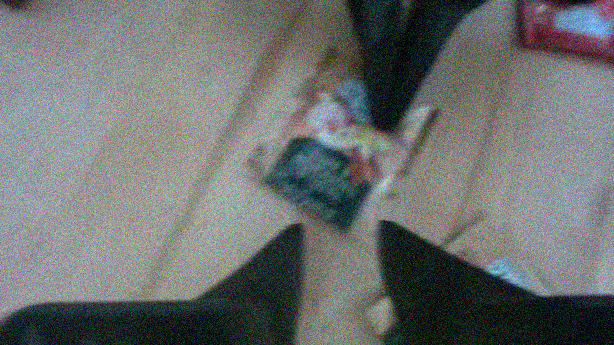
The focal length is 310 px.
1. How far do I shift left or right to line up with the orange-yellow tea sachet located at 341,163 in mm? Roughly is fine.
right: 5 mm
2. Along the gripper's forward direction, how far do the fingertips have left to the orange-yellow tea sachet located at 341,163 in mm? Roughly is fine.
about 44 mm
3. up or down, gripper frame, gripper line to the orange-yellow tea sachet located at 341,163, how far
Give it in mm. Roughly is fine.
up: 10 mm
